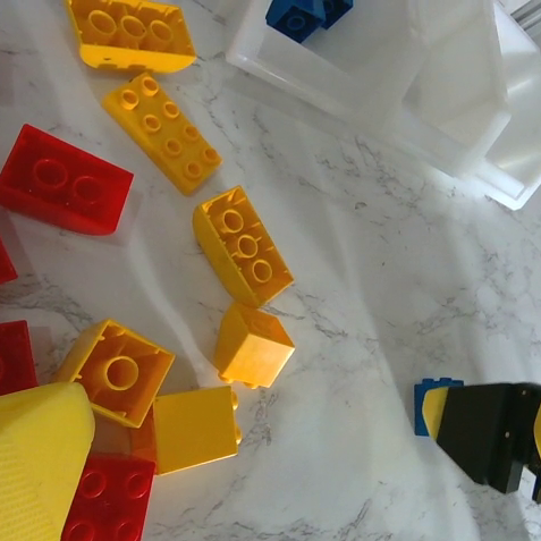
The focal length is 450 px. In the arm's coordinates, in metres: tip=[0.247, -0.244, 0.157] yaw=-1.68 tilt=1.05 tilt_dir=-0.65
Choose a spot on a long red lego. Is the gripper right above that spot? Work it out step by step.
Long red lego: pixel (52, 182)
Going straight down, the gripper lands at: (131, 410)
Gap right in the image ~ -0.040 m
Gap up in the image ~ 0.093 m
Image right, in the arm's axes = (cos(yaw), sin(yaw)) = (cos(-1.68), sin(-1.68)) = (-0.109, -0.994)
Image up, in the arm's axes = (-sin(yaw), cos(yaw)) = (0.994, -0.109)
Move = gap right * image right + gap up * image up = -0.040 * (-0.109, -0.994) + 0.093 * (0.994, -0.109) = (0.097, 0.030) m
New position = tip + move = (0.247, -0.244) + (0.097, 0.030) = (0.344, -0.214) m
Distance to move = sqrt(0.097**2 + 0.030**2) = 0.102 m
Lined up (within 0.02 m)? 0.102 >= 0.02, so no
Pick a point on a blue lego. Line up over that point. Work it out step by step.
Blue lego: pixel (296, 19)
Going straight down, the gripper lands at: (131, 410)
Gap right in the image ~ 0.089 m
Gap up in the image ~ 0.276 m
Image right, in the arm's axes = (cos(yaw), sin(yaw)) = (cos(-1.68), sin(-1.68)) = (-0.109, -0.994)
Image up, in the arm's axes = (-sin(yaw), cos(yaw)) = (0.994, -0.109)
Move = gap right * image right + gap up * image up = 0.089 * (-0.109, -0.994) + 0.276 * (0.994, -0.109) = (0.265, -0.119) m
New position = tip + move = (0.247, -0.244) + (0.265, -0.119) = (0.512, -0.363) m
Distance to move = sqrt(0.265**2 + (-0.119)**2) = 0.290 m
Lined up already (within 0.02 m)? 0.290 >= 0.02, so no
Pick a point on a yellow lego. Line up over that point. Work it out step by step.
Yellow lego: pixel (141, 107)
Going straight down, the gripper lands at: (131, 410)
Gap right in the image ~ -0.007 m, after correcting for the viewing angle (in raw pixels, the point is right of the landing spot)
Gap up in the image ~ 0.154 m
Image right, in the arm's axes = (cos(yaw), sin(yaw)) = (cos(-1.68), sin(-1.68)) = (-0.109, -0.994)
Image up, in the arm's axes = (-sin(yaw), cos(yaw)) = (0.994, -0.109)
Move = gap right * image right + gap up * image up = -0.007 * (-0.109, -0.994) + 0.154 * (0.994, -0.109) = (0.154, -0.010) m
New position = tip + move = (0.247, -0.244) + (0.154, -0.010) = (0.401, -0.254) m
Distance to move = sqrt(0.154**2 + (-0.010)**2) = 0.154 m
Lined up already (within 0.02 m)? 0.154 >= 0.02, so no
